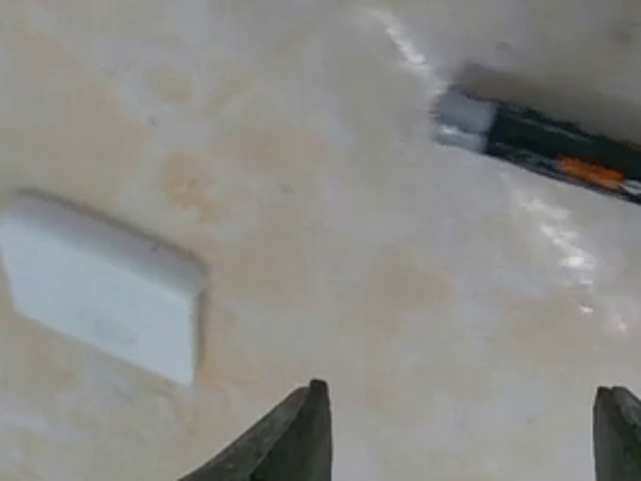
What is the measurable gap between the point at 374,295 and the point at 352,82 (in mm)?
47

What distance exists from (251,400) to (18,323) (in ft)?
0.21

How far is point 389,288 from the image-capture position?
0.20 metres

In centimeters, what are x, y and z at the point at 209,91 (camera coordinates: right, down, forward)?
(-2.0, -2.8, 18.8)

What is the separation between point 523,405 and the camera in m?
0.20

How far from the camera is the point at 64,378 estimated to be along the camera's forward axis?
25.8 cm

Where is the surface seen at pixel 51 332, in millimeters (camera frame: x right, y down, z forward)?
(-65, 23, 251)

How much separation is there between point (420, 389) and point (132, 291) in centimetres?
6.9

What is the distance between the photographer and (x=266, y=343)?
21.9 centimetres

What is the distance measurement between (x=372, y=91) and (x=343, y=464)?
10.1 cm

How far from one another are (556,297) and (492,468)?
5.3 cm

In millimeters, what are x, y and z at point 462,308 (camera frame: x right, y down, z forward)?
(29, 14, 189)

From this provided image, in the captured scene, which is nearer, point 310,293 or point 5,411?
point 310,293

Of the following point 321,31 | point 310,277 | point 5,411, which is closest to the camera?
point 321,31

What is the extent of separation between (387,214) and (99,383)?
10.5cm

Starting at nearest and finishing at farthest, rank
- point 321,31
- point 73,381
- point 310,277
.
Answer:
point 321,31
point 310,277
point 73,381

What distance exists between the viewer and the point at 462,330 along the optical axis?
0.19 metres

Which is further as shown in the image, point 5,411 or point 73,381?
point 5,411

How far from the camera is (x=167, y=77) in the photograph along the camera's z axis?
0.625ft

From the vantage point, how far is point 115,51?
19.3cm

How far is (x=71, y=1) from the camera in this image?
0.625ft

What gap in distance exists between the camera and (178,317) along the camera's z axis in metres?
0.22
